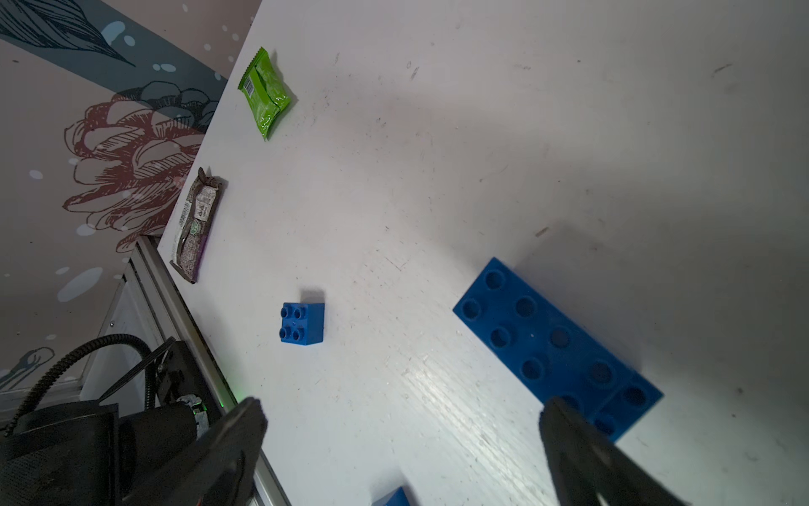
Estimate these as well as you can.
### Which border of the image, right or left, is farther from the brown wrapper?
Right

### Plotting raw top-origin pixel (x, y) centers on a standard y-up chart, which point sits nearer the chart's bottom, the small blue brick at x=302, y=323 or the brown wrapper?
The brown wrapper

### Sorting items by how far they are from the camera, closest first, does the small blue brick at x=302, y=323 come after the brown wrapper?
No

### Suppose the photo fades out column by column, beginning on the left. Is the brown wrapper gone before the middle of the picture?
Yes

